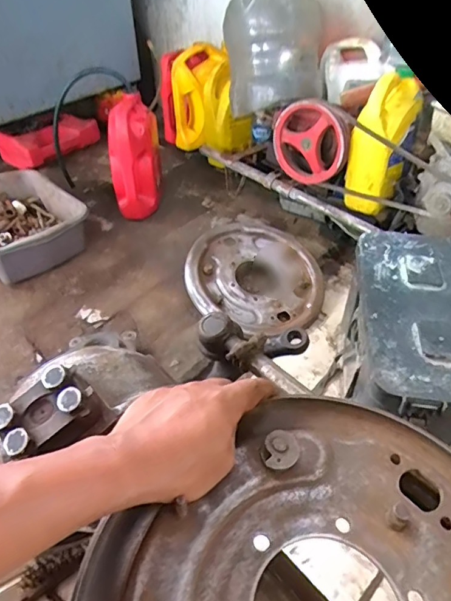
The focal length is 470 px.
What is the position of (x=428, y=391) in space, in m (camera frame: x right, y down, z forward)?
(0.252, 0.112, 0.577)

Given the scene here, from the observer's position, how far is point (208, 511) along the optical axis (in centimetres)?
32.0

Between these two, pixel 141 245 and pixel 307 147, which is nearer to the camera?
pixel 307 147

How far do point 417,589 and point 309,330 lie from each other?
2.137 ft

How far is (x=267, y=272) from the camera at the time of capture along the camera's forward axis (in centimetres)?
100.3

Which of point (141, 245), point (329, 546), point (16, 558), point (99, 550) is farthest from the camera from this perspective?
point (141, 245)

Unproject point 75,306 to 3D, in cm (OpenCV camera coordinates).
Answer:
(-31.1, 1.2, 97.2)

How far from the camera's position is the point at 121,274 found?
40.88 inches

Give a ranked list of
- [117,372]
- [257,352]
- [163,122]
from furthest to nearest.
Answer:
[163,122] → [257,352] → [117,372]

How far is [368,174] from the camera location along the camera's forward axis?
37.45 inches

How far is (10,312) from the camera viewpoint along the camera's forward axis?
972 millimetres

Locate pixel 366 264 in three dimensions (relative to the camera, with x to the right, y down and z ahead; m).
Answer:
(0.227, -0.059, 0.749)

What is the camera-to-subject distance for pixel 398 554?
0.307 metres

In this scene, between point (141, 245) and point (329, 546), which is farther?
point (141, 245)

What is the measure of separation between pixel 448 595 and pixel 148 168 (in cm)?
99.1

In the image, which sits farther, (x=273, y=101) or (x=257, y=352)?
(x=273, y=101)

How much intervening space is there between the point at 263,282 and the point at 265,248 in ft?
0.271

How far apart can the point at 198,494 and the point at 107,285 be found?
0.758 metres

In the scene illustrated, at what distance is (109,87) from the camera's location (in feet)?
3.947

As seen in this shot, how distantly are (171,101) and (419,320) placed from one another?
91.1 centimetres

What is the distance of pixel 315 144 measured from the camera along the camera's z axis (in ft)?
3.163

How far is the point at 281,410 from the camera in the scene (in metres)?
0.385

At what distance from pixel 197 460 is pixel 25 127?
1116 mm
